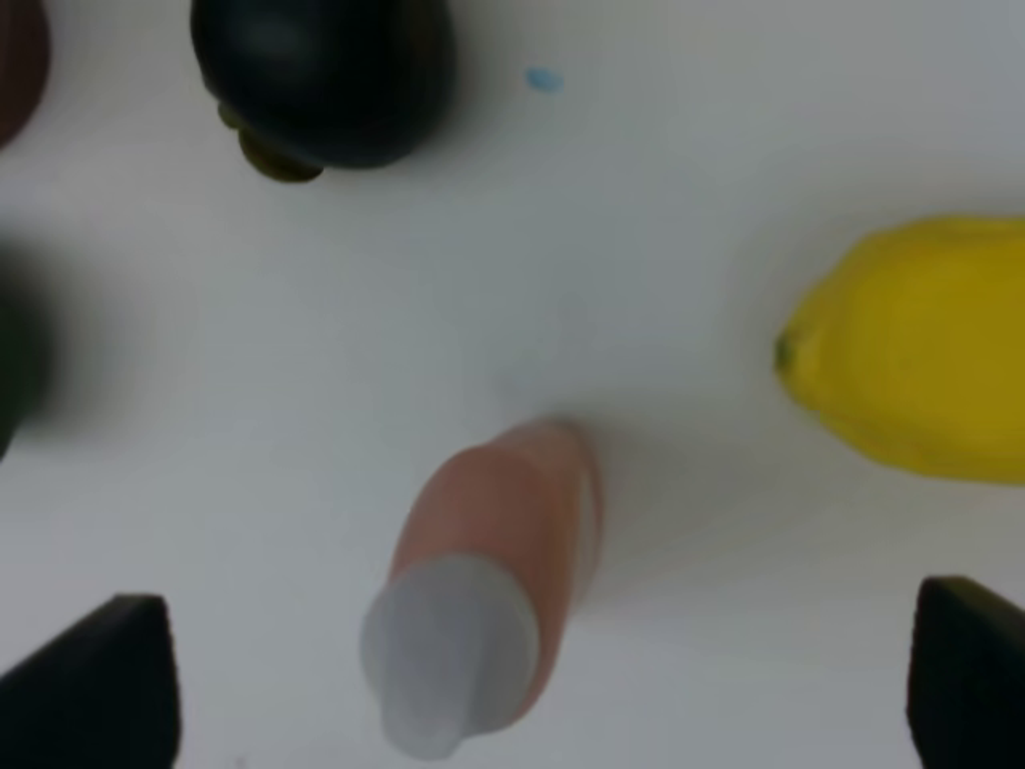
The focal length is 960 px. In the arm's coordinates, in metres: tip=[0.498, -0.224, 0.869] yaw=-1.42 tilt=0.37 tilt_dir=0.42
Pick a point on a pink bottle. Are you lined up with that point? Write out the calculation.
Pink bottle: at (479, 593)
Where the gripper would land: (573, 534)
Gap right in the picture: about -0.015 m
Gap up in the picture: about -0.004 m
Picture right, in the arm's axes = (cos(yaw), sin(yaw)) = (cos(-1.42), sin(-1.42)) = (0.150, -0.989)
Picture up, in the arm's axes = (-sin(yaw), cos(yaw)) = (0.989, 0.150)
Move = gap right * picture right + gap up * picture up = -0.015 * (0.150, -0.989) + (-0.004) * (0.989, 0.150) = (-0.006, 0.014) m
Target = tip + move = (0.498, -0.224) + (-0.006, 0.014) = (0.492, -0.210) m
Length of the move = sqrt((-0.006)^2 + 0.014^2) = 0.015 m
Lined up (within 0.02 m)? 0.015 < 0.02, so yes
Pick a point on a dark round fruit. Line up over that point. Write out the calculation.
Dark round fruit: at (321, 82)
Where the gripper would land: (573, 534)
Gap right in the picture: about -0.055 m
Gap up in the picture: about 0.094 m
Picture right, in the arm's axes = (cos(yaw), sin(yaw)) = (cos(-1.42), sin(-1.42)) = (0.150, -0.989)
Picture up, in the arm's axes = (-sin(yaw), cos(yaw)) = (0.989, 0.150)
Move = gap right * picture right + gap up * picture up = -0.055 * (0.150, -0.989) + 0.094 * (0.989, 0.150) = (0.085, 0.068) m
Target = tip + move = (0.498, -0.224) + (0.085, 0.068) = (0.583, -0.156) m
Length of the move = sqrt(0.085^2 + 0.068^2) = 0.109 m
Lined up to begin with (within 0.02 m)? 0.109 >= 0.02, so no
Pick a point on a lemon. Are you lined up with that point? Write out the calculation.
Lemon: at (923, 343)
Where the gripper would land: (573, 534)
Gap right in the picture: about 0.072 m
Gap up in the picture: about 0.038 m
Picture right, in the arm's axes = (cos(yaw), sin(yaw)) = (cos(-1.42), sin(-1.42)) = (0.150, -0.989)
Picture up, in the arm's axes = (-sin(yaw), cos(yaw)) = (0.989, 0.150)
Move = gap right * picture right + gap up * picture up = 0.072 * (0.150, -0.989) + 0.038 * (0.989, 0.150) = (0.048, -0.066) m
Target = tip + move = (0.498, -0.224) + (0.048, -0.066) = (0.546, -0.290) m
Length of the move = sqrt(0.048^2 + (-0.066)^2) = 0.082 m
Lined up (within 0.02 m)? 0.082 >= 0.02, so no
